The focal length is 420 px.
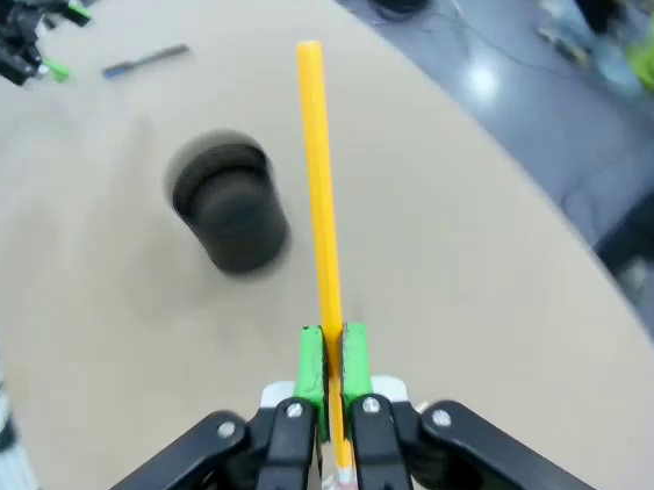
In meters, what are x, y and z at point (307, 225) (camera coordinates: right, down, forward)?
(-0.019, -0.018, 0.396)

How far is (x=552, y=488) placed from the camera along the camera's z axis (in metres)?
0.065

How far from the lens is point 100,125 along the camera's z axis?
468mm

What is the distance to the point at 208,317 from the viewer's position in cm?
36.3

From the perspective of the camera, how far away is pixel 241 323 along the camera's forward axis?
0.360m

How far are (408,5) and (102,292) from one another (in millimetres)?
1946

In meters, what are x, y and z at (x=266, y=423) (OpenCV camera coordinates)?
(-0.015, 0.045, 0.098)

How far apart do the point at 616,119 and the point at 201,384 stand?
2.017 m

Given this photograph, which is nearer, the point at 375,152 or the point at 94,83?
the point at 375,152

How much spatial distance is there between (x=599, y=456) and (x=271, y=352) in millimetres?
317

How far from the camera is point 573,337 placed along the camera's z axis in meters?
0.338

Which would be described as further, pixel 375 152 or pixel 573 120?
pixel 573 120

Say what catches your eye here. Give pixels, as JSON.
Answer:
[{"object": "pencil", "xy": [320, 194]}, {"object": "blurred pen holder", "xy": [230, 208]}]

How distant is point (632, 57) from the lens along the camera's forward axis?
5.165ft

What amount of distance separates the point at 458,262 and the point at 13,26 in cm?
51.4

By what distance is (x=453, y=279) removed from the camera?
0.368 meters

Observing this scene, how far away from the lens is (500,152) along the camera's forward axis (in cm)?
42.2
